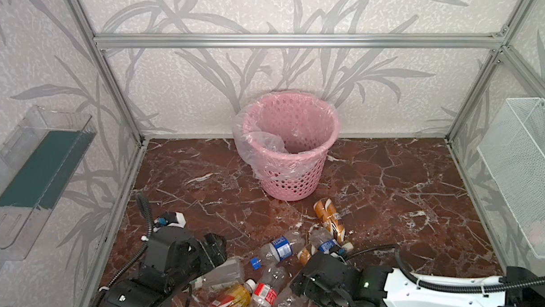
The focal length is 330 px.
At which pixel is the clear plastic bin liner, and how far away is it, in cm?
(276, 132), 108.7 cm
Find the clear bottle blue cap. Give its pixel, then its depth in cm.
(283, 248), 89.4 cm
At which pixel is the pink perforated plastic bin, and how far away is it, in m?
(287, 136), 1.110 m
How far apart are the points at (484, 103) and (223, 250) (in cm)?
98.2
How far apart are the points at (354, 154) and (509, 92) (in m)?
0.501
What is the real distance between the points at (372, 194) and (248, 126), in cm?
47.0
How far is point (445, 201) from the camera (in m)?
1.061
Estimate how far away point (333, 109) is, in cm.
95.1
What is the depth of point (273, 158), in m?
0.844
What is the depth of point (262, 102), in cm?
99.0
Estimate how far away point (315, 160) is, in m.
0.860
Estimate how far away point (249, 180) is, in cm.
111.4
